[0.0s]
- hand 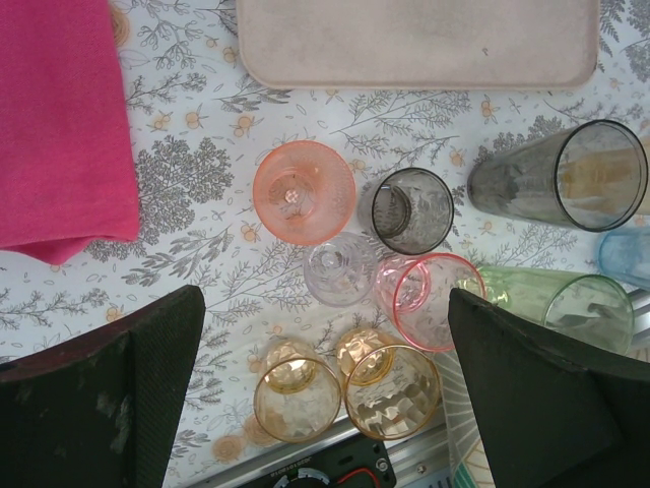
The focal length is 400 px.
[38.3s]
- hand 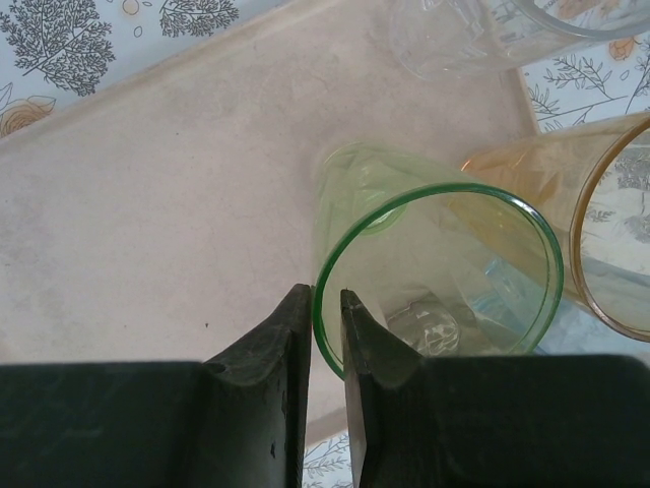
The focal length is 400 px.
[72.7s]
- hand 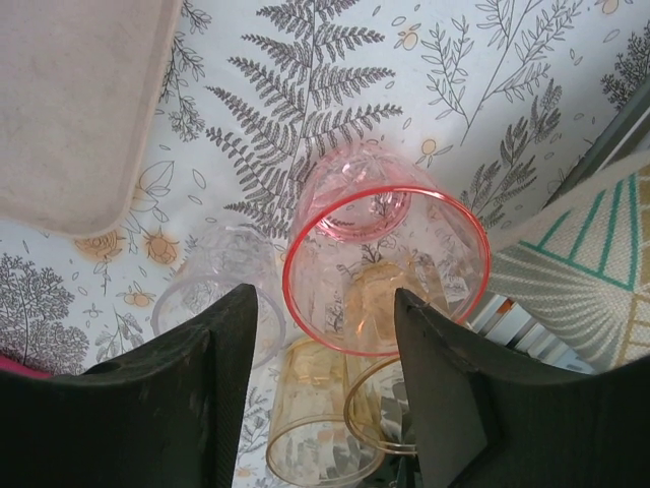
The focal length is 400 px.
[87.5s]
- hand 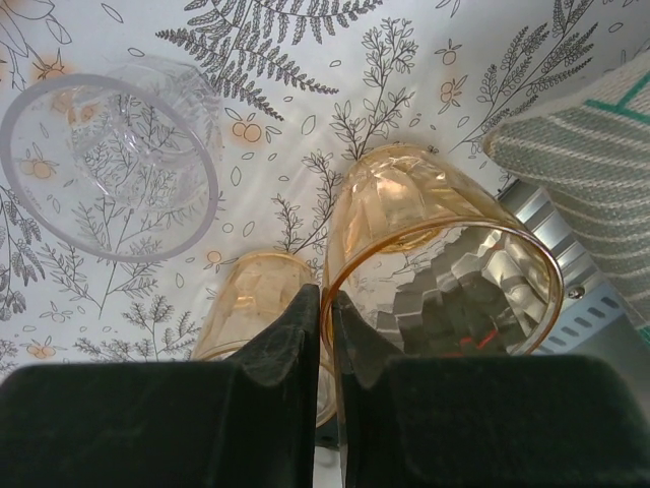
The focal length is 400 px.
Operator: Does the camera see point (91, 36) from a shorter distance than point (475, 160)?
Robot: Yes.
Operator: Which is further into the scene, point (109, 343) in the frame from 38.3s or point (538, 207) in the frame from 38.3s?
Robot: Point (109, 343) in the frame from 38.3s.
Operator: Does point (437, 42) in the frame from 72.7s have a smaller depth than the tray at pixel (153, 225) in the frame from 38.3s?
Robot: Yes.
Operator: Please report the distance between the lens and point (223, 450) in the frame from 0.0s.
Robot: 15.7 in.
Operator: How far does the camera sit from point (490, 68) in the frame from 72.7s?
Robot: 8.1 in.
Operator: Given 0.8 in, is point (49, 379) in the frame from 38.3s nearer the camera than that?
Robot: No.
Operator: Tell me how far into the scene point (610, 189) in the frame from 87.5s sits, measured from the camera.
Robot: 4.6 in.
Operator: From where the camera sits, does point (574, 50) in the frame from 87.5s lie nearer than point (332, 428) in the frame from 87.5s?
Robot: Yes.
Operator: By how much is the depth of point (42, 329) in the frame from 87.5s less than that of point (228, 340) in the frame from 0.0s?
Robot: 5.2 in.
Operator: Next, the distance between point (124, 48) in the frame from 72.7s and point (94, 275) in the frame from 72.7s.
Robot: 5.6 in.
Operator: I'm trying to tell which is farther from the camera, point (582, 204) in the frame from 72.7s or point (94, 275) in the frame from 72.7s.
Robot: Point (94, 275) in the frame from 72.7s.
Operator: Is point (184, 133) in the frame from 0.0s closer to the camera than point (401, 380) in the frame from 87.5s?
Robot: No.
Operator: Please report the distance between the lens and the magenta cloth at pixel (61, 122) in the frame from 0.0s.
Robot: 12.8 in.
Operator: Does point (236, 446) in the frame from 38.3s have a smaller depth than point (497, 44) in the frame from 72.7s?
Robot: Yes.
